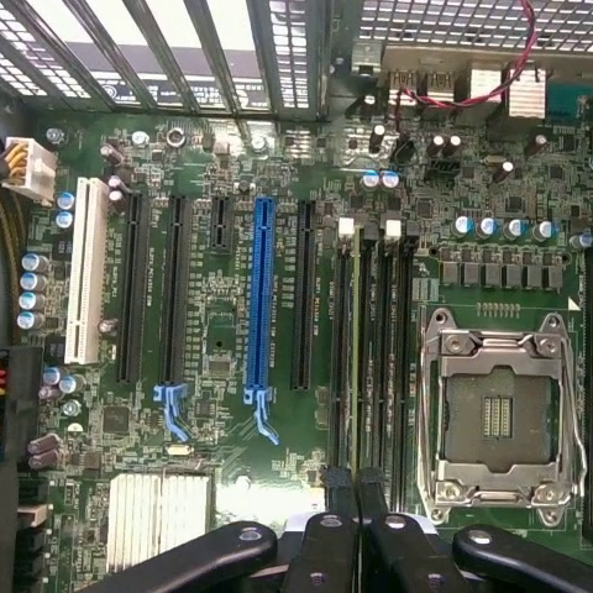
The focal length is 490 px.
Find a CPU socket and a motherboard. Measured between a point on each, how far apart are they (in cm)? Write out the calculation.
CPU socket: pixel (496, 420), depth ≈ 23.6 cm
Motherboard: pixel (430, 302), depth ≈ 24.1 cm
Difference across the image ≈ 6.6 cm
Depth difference = 24.1 - 23.6 = 0.5 cm
Total distance = √(difference across the image² + depth difference²) = √(6.6² + 0.5²) = 6.6 cm
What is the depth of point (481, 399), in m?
0.236
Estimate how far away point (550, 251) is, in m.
0.245
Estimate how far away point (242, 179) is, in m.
0.243
